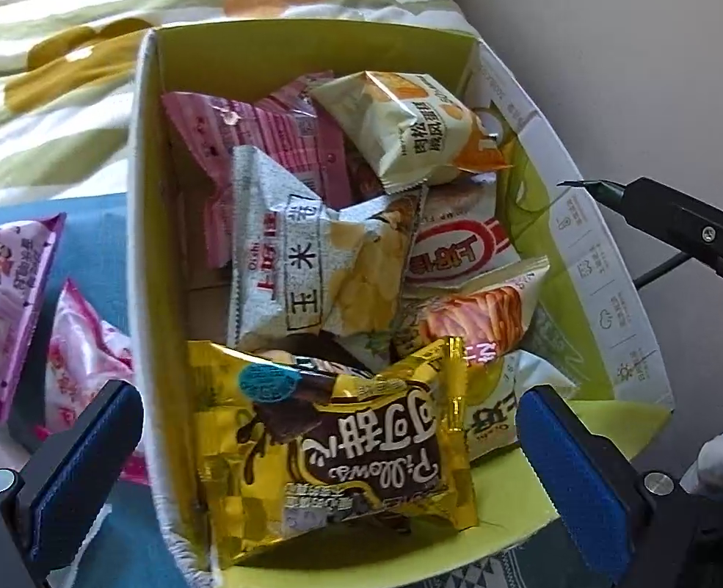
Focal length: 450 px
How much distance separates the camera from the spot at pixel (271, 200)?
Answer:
Roughly 24.0 cm.
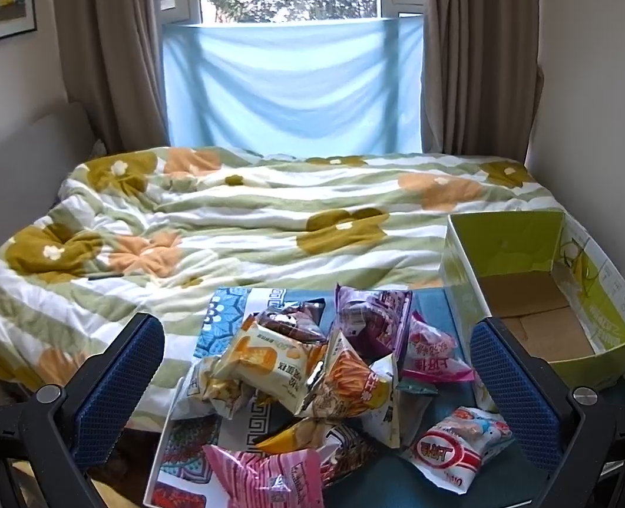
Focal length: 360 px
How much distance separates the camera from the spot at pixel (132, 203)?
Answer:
Roughly 126.2 cm.
